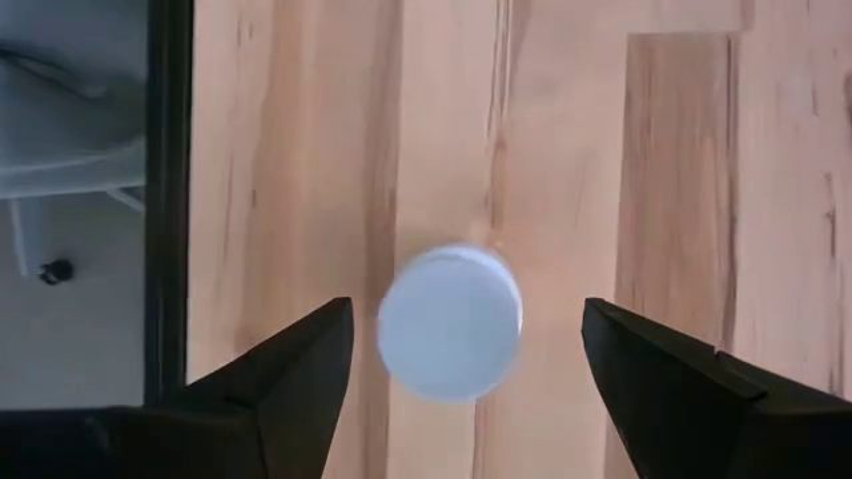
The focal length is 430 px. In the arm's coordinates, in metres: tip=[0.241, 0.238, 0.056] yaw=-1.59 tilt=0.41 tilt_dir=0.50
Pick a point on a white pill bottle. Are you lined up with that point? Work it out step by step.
White pill bottle: at (450, 319)
Where the gripper would land: (475, 311)
Offset right in the picture ≈ -0.006 m
Offset up in the picture ≈ -0.002 m
Picture right, in the arm's axes = (cos(yaw), sin(yaw)) = (cos(-1.59), sin(-1.59)) = (-0.019, -1.000)
Picture up, in the arm's axes = (-sin(yaw), cos(yaw)) = (1.000, -0.019)
Move = offset right * picture right + offset up * picture up = -0.006 * (-0.019, -1.000) + (-0.002) * (1.000, -0.019) = (-0.002, 0.006) m
Goal = tip + move = (0.241, 0.238) + (-0.002, 0.006) = (0.239, 0.244) m
Distance to move = sqrt((-0.002)^2 + 0.006^2) = 0.006 m
Lined up (within 0.02 m)? 0.006 < 0.02, so yes
